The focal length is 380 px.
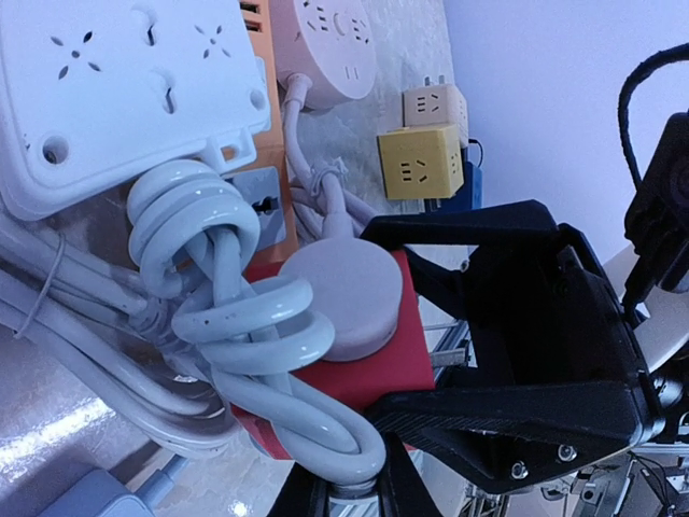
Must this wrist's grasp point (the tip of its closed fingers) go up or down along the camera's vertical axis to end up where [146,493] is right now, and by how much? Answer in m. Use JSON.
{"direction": "down", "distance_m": 0.046}

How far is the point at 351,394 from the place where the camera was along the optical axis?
9.8cm

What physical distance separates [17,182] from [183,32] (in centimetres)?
5.8

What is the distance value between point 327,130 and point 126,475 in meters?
0.236

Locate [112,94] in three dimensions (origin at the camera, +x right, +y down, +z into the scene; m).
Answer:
(-0.053, -0.038, 0.070)

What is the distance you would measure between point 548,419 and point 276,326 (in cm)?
7.5

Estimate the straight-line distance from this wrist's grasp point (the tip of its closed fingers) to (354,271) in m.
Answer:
0.049

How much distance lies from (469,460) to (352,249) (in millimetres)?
79

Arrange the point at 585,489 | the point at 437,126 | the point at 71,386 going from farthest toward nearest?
the point at 585,489 > the point at 437,126 > the point at 71,386

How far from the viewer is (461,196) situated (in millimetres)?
387

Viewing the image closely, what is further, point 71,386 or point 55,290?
point 71,386

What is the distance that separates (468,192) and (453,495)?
65.2cm

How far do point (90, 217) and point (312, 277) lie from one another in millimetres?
89

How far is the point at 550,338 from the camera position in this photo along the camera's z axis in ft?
0.424

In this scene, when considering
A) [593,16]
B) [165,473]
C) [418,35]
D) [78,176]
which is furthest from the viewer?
[593,16]

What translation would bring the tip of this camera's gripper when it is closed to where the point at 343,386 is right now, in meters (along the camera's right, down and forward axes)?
(-0.002, -0.017, 0.005)

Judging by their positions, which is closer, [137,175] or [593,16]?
[137,175]

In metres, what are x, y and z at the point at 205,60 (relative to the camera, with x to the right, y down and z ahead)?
(-0.038, -0.054, 0.089)

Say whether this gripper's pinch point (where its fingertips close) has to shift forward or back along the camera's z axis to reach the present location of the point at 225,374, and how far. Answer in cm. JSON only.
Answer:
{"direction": "back", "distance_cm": 1.8}

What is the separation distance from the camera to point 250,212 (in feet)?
0.290

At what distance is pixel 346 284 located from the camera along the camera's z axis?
10.6 cm

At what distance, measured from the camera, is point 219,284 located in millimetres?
81

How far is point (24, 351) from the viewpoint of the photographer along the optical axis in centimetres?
9.6

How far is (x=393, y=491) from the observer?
6.6 centimetres

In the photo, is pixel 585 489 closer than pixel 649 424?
No

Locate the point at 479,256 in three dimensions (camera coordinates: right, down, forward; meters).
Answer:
(0.060, -0.001, 0.163)

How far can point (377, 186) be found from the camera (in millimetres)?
319
